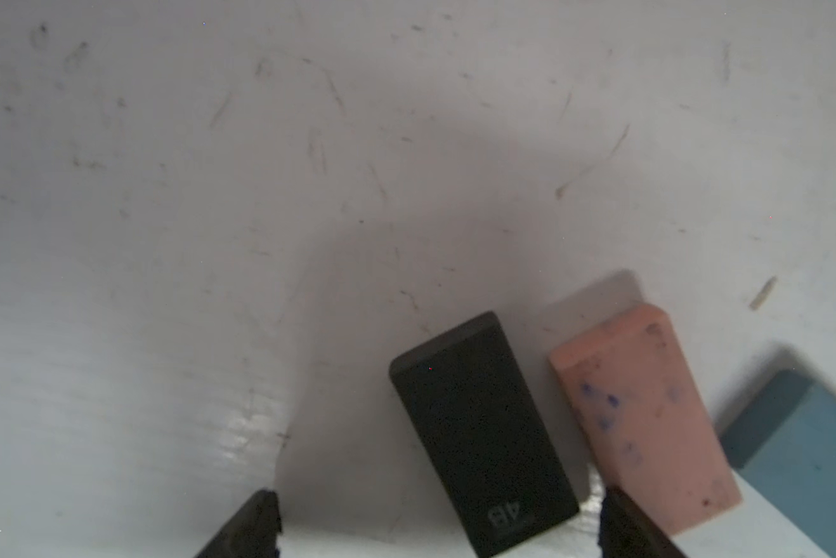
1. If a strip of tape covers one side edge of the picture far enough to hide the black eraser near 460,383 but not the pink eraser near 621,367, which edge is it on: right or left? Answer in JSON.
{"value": "left"}
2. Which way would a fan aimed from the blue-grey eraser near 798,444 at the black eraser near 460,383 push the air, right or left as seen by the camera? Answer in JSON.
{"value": "left"}
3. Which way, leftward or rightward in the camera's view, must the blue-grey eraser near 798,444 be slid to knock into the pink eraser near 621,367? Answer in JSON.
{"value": "leftward"}
